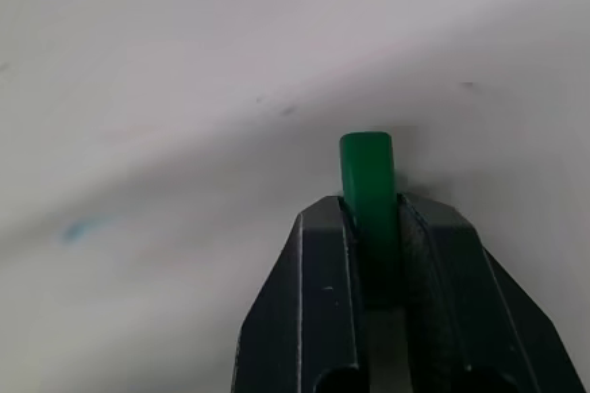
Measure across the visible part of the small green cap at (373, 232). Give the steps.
Actual span ≈ 3.1 cm
Endpoints: (365, 133), (380, 302)
Span in the image = √((380 - 365)² + (302 - 133)²) = 170 px
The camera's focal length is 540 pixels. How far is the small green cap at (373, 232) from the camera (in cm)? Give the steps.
Depth = focal length · actual span / span in the image = 540 · 3.1 / 170 = 9.8 cm
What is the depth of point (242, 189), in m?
0.107
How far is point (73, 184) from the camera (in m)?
0.108
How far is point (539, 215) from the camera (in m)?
0.102
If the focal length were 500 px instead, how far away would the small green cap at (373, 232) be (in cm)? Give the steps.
Depth = focal length · actual span / span in the image = 500 · 3.1 / 170 = 9.1 cm
